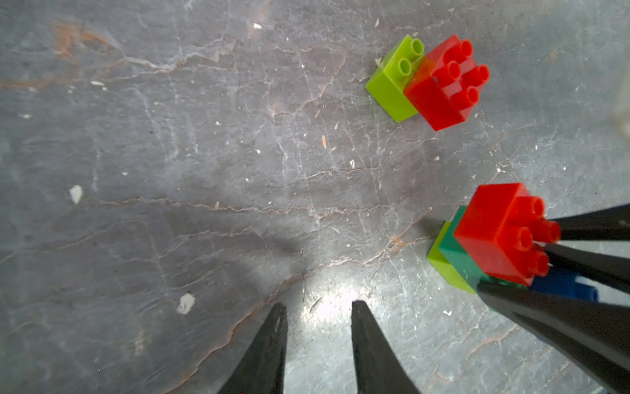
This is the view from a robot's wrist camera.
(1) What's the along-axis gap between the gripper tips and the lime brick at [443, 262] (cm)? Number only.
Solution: 4.2
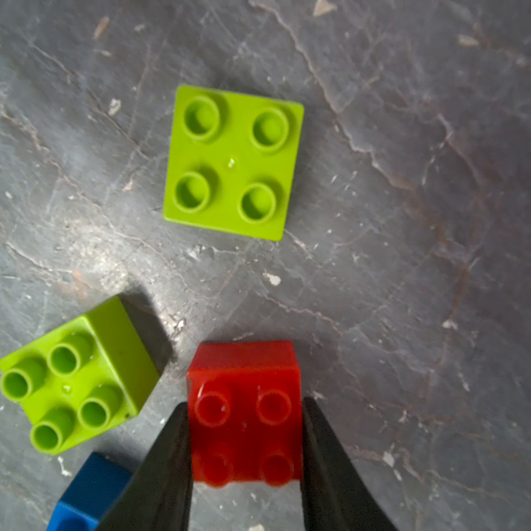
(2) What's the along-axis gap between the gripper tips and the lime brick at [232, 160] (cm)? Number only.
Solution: 1.4
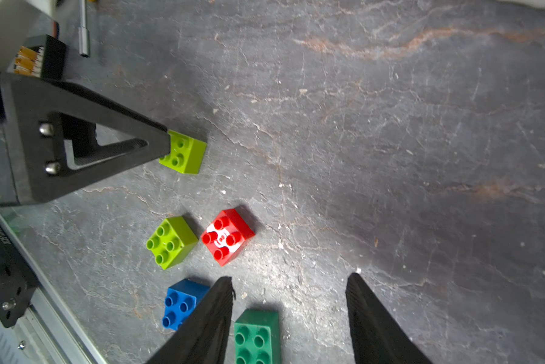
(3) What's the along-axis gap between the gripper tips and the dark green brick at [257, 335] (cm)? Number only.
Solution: 2.7
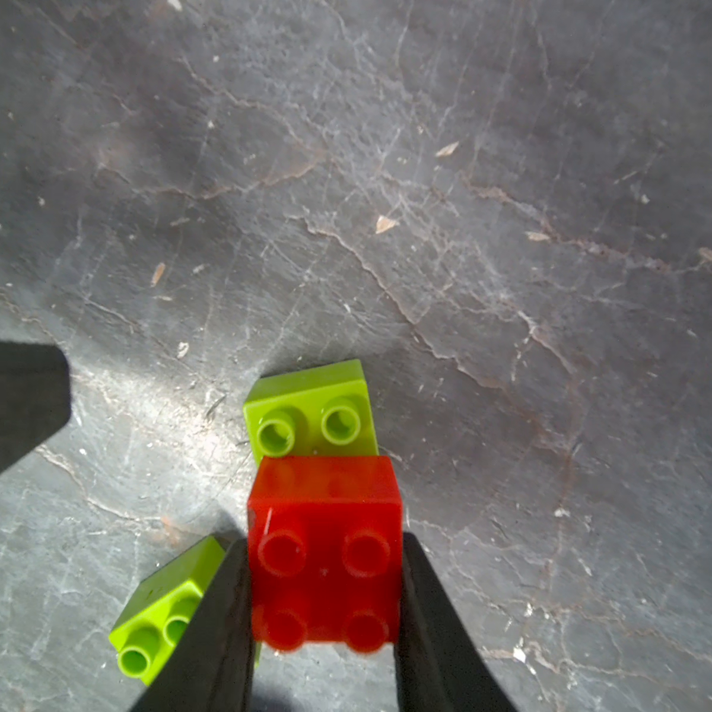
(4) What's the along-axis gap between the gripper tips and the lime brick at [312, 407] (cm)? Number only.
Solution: 2.0
